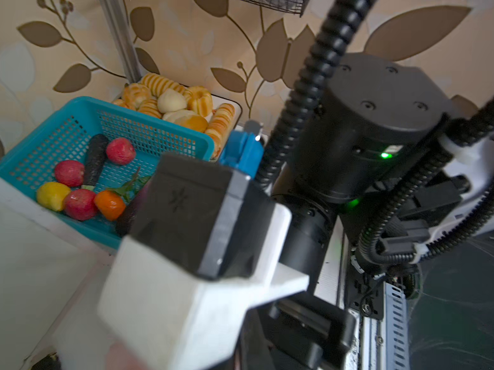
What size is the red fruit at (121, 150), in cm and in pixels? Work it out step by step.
Actual size: about 5.7 cm
Edges: (109, 159), (131, 145)
Size in the image = sqrt((131 - 109)^2 + (159 - 145)^2) = 26 px
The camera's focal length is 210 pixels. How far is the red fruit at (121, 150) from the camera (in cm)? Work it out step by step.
Distance from the camera = focal length * actual size / size in the image = 210 * 5.7 / 26 = 46.0 cm
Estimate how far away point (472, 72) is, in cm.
40.9
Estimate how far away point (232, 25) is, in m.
0.51
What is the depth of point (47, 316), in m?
0.23
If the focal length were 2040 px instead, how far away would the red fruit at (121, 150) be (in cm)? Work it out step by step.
Distance from the camera = focal length * actual size / size in the image = 2040 * 5.7 / 26 = 447.2 cm
